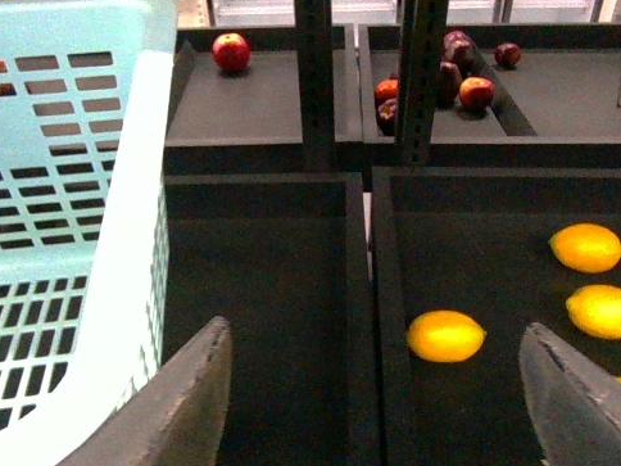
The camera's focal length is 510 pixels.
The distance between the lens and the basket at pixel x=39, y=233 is 15.5 inches.
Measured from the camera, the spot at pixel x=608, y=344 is 23.0 inches away.
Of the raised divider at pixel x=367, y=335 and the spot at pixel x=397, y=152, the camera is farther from the spot at pixel x=397, y=152.
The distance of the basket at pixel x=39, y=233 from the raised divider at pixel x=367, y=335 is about 13.1 inches.
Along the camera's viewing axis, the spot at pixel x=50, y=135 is 13.5 inches out.
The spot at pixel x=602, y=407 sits 2.9 inches from the camera.
